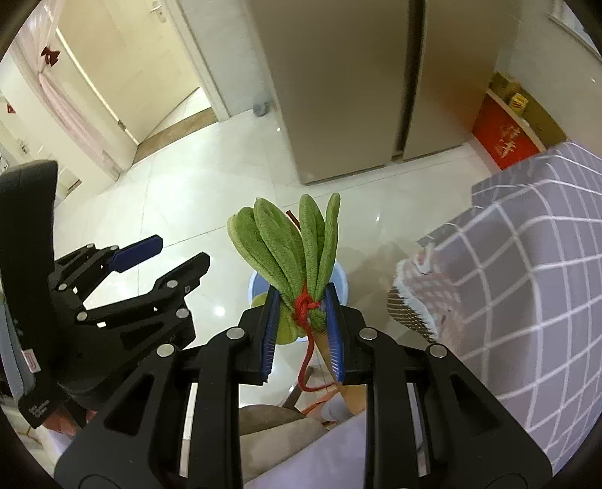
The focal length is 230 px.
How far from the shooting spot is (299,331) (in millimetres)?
113

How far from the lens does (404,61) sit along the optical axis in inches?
19.88

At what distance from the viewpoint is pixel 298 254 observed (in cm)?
11.9

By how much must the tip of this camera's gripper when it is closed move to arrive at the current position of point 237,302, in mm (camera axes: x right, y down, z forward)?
(-243, 230, 689)

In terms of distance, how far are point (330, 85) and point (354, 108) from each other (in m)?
0.128

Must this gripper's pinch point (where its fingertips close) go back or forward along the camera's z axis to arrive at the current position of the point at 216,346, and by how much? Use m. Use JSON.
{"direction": "back", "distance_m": 0.060}

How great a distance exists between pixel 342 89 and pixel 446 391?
0.714 meters

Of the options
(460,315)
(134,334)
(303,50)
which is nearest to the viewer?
(134,334)

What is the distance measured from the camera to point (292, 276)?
0.113 m

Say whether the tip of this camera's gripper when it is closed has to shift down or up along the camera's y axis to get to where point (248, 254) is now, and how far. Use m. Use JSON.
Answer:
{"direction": "up", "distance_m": 0.025}

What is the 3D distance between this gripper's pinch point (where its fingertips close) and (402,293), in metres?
0.262

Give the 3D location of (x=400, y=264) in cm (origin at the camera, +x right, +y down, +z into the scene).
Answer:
(15.1, 5.1, 33.5)

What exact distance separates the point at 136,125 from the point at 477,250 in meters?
2.104

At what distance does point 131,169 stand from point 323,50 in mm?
1593

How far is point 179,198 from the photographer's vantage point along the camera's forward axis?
109.6 centimetres

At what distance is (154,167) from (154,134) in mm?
459

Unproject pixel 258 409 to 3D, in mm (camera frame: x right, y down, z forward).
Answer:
(-71, 286, 287)

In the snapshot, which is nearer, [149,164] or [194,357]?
[194,357]

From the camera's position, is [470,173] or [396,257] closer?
[396,257]

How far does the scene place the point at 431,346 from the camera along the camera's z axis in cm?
6.7

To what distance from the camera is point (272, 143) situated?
1.138m

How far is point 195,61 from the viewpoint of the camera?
0.914 metres

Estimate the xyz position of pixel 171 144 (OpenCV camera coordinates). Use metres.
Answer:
(-0.907, -0.601, 1.334)

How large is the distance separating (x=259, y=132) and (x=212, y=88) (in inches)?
16.72

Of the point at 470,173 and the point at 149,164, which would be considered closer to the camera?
the point at 470,173

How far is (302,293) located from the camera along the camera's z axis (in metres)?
0.112

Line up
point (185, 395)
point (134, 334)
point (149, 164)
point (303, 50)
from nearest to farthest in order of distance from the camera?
point (185, 395) → point (134, 334) → point (303, 50) → point (149, 164)
